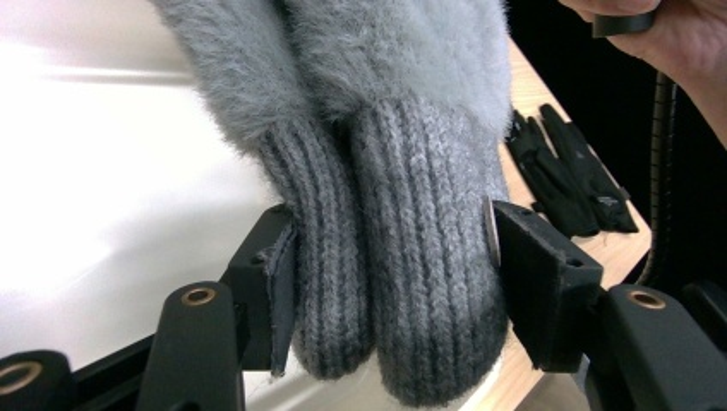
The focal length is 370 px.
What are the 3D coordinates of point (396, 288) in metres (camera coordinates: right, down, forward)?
(0.007, 0.017, 0.078)

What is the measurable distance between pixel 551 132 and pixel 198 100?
48.6 cm

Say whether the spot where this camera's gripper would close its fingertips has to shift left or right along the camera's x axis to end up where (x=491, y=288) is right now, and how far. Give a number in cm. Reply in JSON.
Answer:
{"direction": "right", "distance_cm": 1.8}

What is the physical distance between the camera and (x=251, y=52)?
83 mm

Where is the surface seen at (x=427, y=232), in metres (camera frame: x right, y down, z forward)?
(0.013, 0.006, 0.078)

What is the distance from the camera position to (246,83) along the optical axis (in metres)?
0.083

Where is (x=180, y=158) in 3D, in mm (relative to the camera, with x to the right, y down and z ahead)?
(-118, -30, 238)

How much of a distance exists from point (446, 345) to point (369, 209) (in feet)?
0.108

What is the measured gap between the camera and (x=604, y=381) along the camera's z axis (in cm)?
6.3

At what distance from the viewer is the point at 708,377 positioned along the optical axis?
48mm

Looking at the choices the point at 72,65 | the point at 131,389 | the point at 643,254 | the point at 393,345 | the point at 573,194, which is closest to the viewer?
the point at 131,389

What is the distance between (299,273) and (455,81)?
57 millimetres

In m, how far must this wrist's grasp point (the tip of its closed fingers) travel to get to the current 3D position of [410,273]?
0.036

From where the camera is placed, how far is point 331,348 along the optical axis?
0.264 feet

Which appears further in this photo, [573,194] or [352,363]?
[573,194]

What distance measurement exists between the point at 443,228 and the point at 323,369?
4.1 cm

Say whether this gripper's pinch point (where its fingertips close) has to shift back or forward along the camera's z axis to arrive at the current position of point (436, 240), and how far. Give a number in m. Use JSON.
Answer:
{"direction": "back", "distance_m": 0.035}

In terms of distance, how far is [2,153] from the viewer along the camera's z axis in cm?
18.8

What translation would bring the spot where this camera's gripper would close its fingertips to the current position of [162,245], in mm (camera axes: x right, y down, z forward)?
(-124, 15, 96)

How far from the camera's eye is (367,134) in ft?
0.266

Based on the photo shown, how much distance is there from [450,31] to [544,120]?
54.2 cm

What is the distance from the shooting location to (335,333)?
0.263 ft

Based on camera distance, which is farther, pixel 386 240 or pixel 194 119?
pixel 194 119

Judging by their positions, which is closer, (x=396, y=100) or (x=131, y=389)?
(x=131, y=389)

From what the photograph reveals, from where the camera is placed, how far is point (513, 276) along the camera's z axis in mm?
83

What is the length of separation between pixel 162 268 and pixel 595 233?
1.553ft

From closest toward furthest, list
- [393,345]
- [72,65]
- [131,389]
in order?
[131,389]
[393,345]
[72,65]
